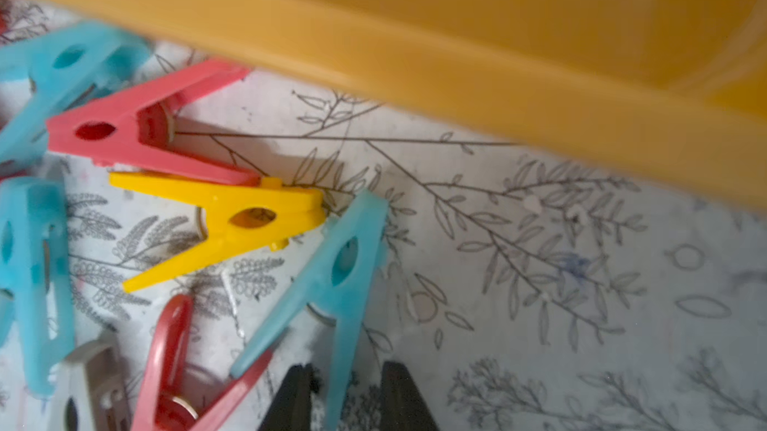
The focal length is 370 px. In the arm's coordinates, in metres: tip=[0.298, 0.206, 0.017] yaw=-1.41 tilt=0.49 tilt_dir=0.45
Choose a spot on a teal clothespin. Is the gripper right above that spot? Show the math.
Teal clothespin: at (331, 277)
Where the gripper would land: (349, 377)
Offset right in the picture ≈ -0.005 m
Offset up in the picture ≈ 0.026 m
Picture right, in the arm's axes = (cos(yaw), sin(yaw)) = (cos(-1.41), sin(-1.41)) = (0.160, -0.987)
Picture up, in the arm's axes = (-sin(yaw), cos(yaw)) = (0.987, 0.160)
Move = offset right · picture right + offset up · picture up = -0.005 · (0.160, -0.987) + 0.026 · (0.987, 0.160) = (0.025, 0.009) m
Goal = tip + move = (0.298, 0.206) + (0.025, 0.009) = (0.323, 0.215) m
Length of the move = √(0.025² + 0.009²) = 0.027 m
Lined up (within 0.02 m)? 0.027 ≥ 0.02, so no
